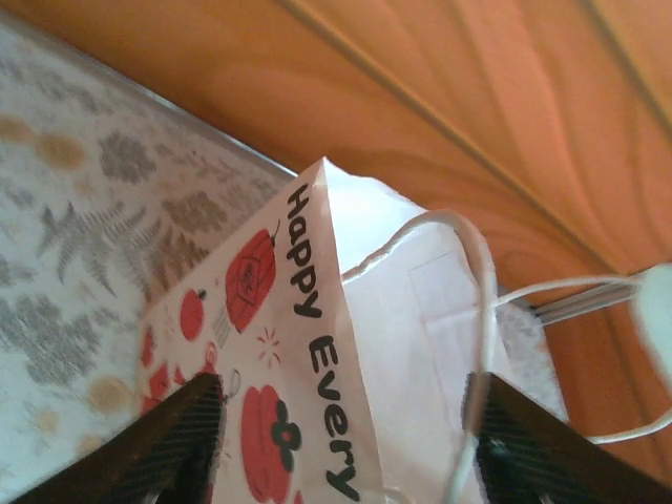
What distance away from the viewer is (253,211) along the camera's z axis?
1.681ft

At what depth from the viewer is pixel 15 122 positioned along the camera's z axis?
0.37 meters

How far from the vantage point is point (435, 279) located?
268 mm

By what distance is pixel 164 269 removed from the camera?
0.40 metres

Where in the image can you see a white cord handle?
(478,314)

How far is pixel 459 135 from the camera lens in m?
0.58

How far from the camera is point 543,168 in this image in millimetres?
627

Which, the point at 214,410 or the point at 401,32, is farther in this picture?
the point at 401,32

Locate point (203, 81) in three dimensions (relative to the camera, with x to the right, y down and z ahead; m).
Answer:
(-0.163, -0.208, 0.498)

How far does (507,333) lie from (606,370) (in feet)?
0.81

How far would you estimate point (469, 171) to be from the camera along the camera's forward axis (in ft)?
2.08

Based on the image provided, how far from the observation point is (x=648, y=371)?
80.3 centimetres

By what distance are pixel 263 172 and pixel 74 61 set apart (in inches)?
9.40

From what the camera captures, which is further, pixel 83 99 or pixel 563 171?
pixel 563 171

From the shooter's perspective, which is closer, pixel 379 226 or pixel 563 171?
pixel 379 226

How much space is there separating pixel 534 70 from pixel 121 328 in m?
0.53

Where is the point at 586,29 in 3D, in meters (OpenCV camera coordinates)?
(0.276, -0.245, 0.448)

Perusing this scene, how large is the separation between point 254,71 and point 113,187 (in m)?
0.21
